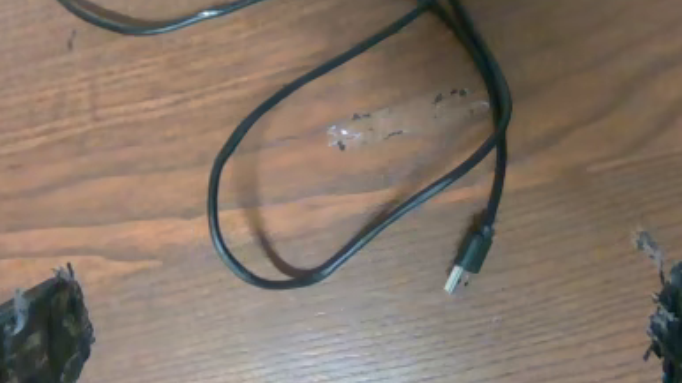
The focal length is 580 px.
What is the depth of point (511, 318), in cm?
26.1
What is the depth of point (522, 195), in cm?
27.2
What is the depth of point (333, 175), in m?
0.29
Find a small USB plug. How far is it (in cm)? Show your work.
Pixel: (467, 256)
Edges: (452, 293), (486, 225)
Size in the image = sqrt((486 - 452)^2 + (293 - 225)^2) = 76 px
Real size ≈ 3.5 cm
Depth = focal length * real size / size in the image = 580 * 3.5 / 76 = 26.7 cm
